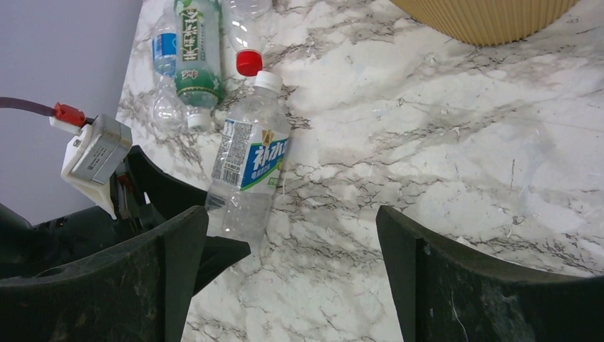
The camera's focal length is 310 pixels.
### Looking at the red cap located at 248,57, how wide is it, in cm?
3.1 cm

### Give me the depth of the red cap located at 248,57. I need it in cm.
36.5 cm

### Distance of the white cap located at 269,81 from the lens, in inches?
13.7 in

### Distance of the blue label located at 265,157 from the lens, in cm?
33.3 cm

